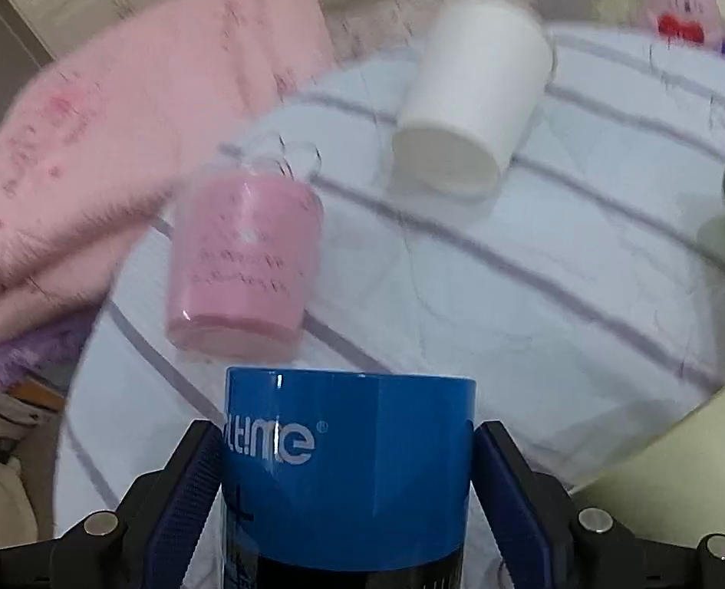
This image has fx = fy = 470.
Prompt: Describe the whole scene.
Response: Two dark gripper fingers are on either side of a shiny blue cylindrical object with white lettering. Behind it, a pink container and a white cup-like object lie on a pale surface with grey stripes. Pink patterned fabric is draped at the upper left.

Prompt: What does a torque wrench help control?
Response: How tightly a bolt is fastened

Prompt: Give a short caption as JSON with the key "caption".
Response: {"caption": "A gripper around a blue cylindrical object above a striped tabletop"}

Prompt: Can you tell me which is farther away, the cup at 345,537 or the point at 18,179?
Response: point at 18,179

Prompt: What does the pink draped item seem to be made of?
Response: Soft fabric

